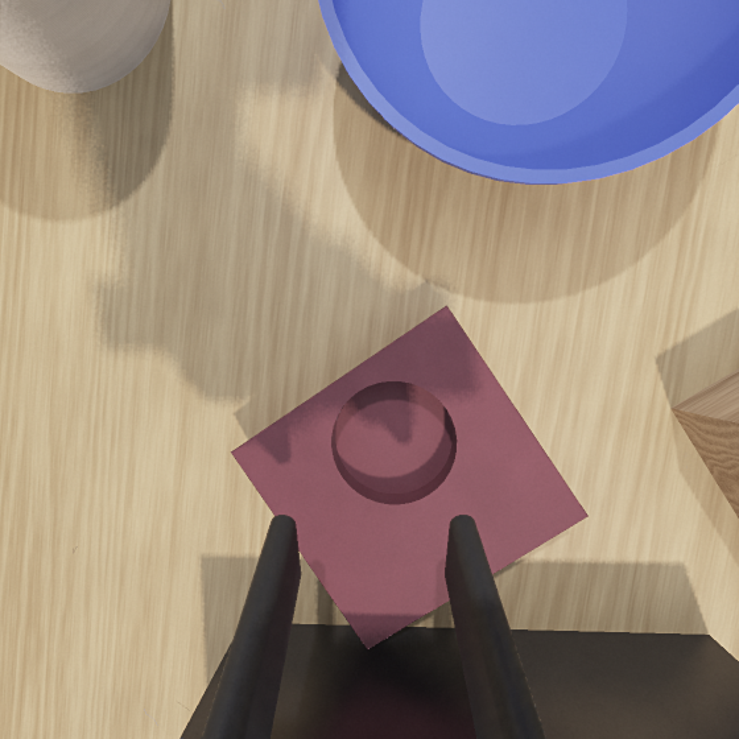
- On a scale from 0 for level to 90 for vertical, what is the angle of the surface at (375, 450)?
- roughly 0 degrees
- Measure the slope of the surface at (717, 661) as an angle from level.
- roughly 90 degrees
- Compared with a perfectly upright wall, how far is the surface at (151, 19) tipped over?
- roughly 4 degrees
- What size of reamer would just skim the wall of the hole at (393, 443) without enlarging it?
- roughly 4.1 centimeters
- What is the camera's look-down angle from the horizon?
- roughly 85 degrees
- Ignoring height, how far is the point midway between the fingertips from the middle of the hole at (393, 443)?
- roughly 1.8 centimeters
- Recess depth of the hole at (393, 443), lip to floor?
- roughly 0.9 centimeters
